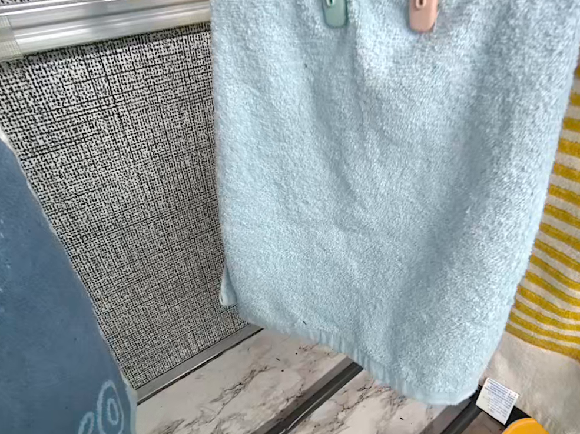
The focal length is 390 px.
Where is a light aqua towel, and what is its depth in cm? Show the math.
Location: (387, 134)
Edge pixels: (218, 183), (548, 179)
Span in pixels = sqrt((548 - 218)^2 + (183 - 179)^2) = 330 px
Real span ≈ 21.6 cm
Distance from the camera = focal length * real span / span in pixels = 390 * 21.6 / 330 = 25.5 cm
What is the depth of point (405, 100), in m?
0.220
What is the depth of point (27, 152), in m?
0.409
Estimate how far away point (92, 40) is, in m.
0.377
